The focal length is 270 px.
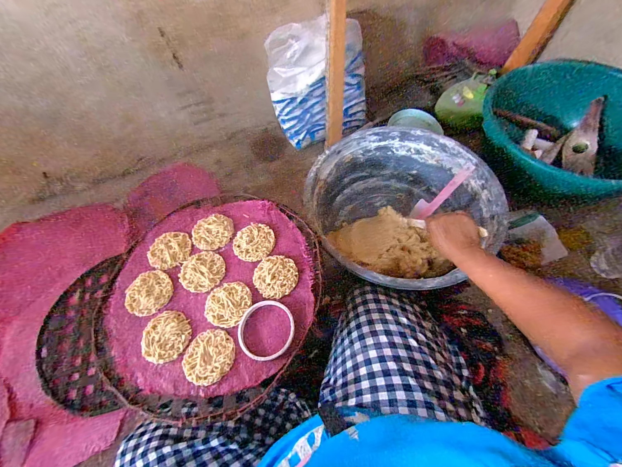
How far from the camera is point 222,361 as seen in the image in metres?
0.40

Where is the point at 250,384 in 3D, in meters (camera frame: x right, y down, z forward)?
(-0.089, 0.223, 0.392)

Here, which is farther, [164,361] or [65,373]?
[65,373]

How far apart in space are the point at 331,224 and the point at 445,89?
0.65 metres

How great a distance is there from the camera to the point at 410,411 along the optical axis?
1.211 feet

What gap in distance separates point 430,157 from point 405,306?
0.41m

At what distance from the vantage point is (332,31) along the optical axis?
0.57 m

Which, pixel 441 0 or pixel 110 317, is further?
pixel 441 0

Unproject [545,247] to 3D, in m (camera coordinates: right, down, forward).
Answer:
(0.605, 0.036, 0.686)

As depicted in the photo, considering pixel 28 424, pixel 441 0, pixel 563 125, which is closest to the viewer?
pixel 28 424

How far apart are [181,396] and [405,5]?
114.4 centimetres

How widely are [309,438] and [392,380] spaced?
0.468ft

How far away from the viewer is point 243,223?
20.52 inches

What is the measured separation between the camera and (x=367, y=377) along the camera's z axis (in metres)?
0.41

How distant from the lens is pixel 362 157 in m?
0.72

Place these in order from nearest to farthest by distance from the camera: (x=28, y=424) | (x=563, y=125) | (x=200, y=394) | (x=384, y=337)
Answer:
(x=200, y=394), (x=384, y=337), (x=28, y=424), (x=563, y=125)

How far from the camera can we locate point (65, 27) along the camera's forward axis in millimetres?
610

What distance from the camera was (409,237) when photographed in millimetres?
600

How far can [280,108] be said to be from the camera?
2.633ft

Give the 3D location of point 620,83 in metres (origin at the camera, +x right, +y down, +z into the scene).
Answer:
(0.831, -0.402, 0.713)

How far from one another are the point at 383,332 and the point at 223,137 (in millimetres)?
788

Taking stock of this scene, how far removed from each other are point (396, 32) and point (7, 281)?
139.4cm
